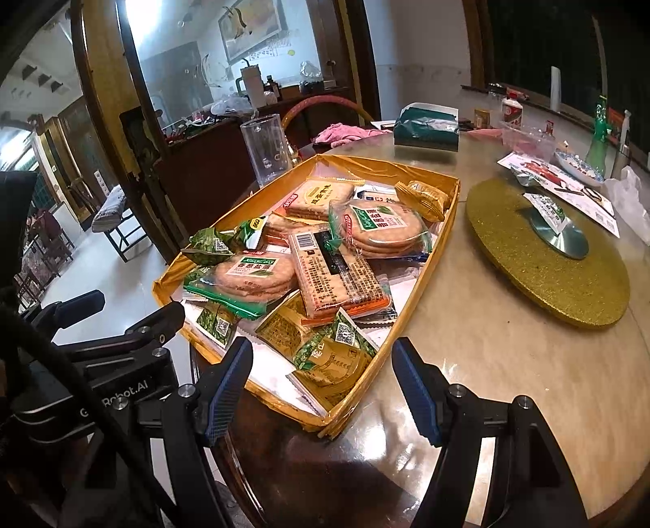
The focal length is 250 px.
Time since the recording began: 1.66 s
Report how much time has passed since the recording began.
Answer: 1.66 s
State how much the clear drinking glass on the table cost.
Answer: The photo can't show what the glass cost.
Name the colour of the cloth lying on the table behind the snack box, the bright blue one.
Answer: It's pink, not blue.
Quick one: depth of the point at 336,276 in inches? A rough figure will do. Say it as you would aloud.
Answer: seven inches
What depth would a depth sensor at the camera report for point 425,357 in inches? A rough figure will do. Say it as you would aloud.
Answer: eight inches
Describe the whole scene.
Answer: A box of individually wrapped snacks sits on a table, with a clear glass, a pink cloth, a green bottle and a round gold mat nearby. Black robotic grippers reach in from the bottom of the view. Behind the table are a large mirror or glass pane and a room with a pale floor and chairs.
